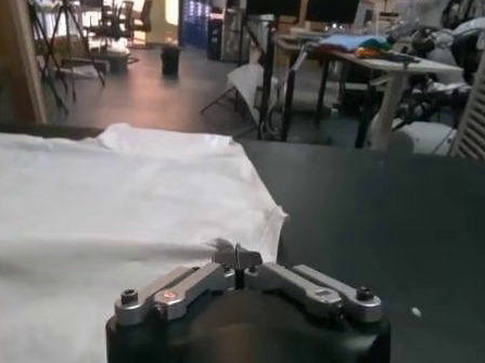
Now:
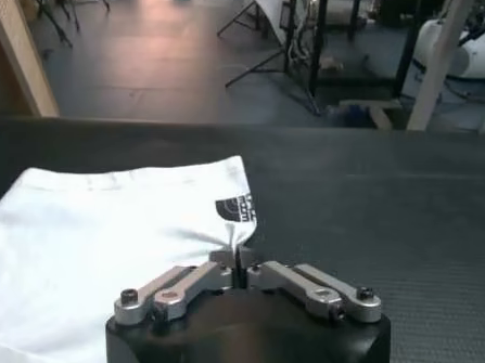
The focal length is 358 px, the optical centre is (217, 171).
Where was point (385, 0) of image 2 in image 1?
[346, 94]
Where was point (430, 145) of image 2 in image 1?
[323, 151]
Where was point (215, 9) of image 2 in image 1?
[200, 92]
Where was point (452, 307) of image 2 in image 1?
[311, 205]
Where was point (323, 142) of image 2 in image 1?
[260, 146]
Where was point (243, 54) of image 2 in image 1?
[222, 129]
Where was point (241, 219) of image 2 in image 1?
[206, 172]
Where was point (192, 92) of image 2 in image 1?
hidden
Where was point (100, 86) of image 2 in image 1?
hidden
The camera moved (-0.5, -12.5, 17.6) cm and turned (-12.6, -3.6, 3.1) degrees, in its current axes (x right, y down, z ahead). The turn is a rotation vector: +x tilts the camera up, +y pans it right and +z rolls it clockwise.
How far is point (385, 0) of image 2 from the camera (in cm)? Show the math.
Match in image 1: (346, 94)
Lens distortion: small
Corrected for the turn = (346, 94) rotated by (12.6, 3.6, -3.1) degrees = (377, -6)
Parallax in x = 377 - 385 = -8 px, too small to triangulate
Estimated depth ≈ 311.2 cm
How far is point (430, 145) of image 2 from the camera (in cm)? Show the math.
Match in image 1: (323, 151)
Lens distortion: small
Corrected for the turn = (323, 151) rotated by (12.6, 3.6, -3.1) degrees = (349, 62)
Parallax in y = 62 - 145 = -83 px
Pixels from centre = 62 - 171 = -109 px
Depth = (focal length * move down - pixels from centre * move ahead) / parallax = (358 * (-12.5) - (-109) * 17.6) / (-83) = (-4475 - (-1918.4)) / (-83) = -2556.6 / (-83) = 30.8 cm
